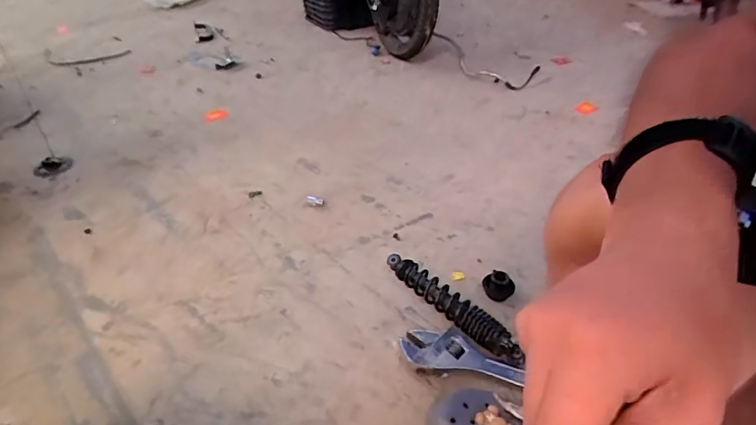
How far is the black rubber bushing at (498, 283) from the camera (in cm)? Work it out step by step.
Opposite edges: (488, 274), (507, 298)
True size ≈ 5.6 cm
Size in the image = √((507 − 488)² + (298 − 274)²) = 31 px
Focal length ≈ 450 px
Depth = focal length × true size / size in the image = 450 × 5.6 / 31 = 81.3 cm
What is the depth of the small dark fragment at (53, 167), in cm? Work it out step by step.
Opposite edges: (33, 172), (73, 159)
True size ≈ 10.7 cm
Size in the image = √((73 − 33)² + (172 − 159)²) = 42 px
Depth = focal length × true size / size in the image = 450 × 10.7 / 42 = 114.6 cm
